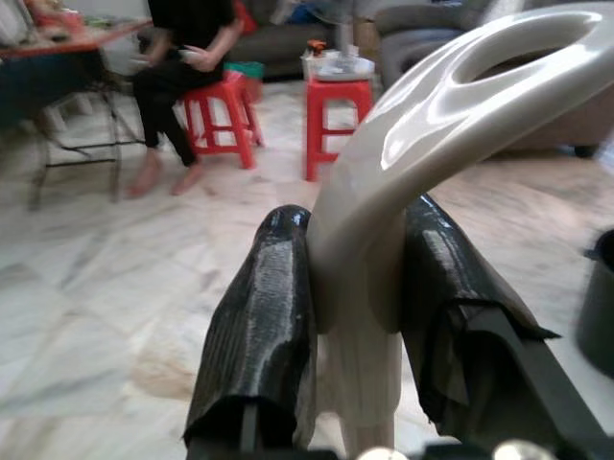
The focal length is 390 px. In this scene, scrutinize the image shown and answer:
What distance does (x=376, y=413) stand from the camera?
11.1 centimetres

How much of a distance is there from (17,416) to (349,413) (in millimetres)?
1133

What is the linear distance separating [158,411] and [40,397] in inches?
12.55

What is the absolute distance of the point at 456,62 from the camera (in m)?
0.074

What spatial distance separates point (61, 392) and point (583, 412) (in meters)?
1.151

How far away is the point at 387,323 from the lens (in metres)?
0.081

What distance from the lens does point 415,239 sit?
7.1 cm

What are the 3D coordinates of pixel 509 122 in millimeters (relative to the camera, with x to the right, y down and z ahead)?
(44, -23, 85)

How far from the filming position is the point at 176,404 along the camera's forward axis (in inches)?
35.07

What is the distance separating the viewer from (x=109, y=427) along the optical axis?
86.4 centimetres

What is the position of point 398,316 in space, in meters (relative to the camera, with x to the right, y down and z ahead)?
(0.019, 0.019, 0.081)

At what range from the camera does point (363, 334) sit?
0.081m

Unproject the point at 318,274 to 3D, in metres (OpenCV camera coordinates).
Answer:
(0.002, 0.009, 0.073)

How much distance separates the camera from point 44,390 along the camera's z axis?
962mm

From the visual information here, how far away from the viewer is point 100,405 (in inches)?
35.81
